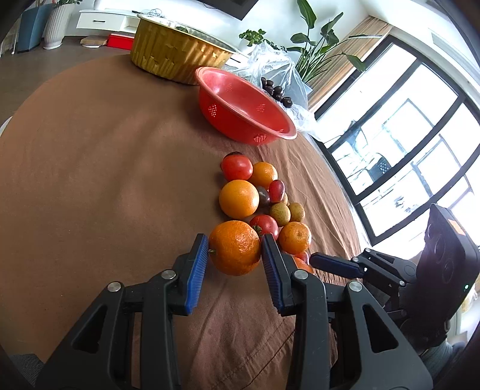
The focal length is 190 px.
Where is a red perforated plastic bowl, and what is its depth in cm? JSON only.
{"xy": [229, 117], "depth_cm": 22.5}
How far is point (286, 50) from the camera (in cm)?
180.3
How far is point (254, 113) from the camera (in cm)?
35.7
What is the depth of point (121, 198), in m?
0.132
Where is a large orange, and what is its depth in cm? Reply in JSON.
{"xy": [234, 244], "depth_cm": 11.2}
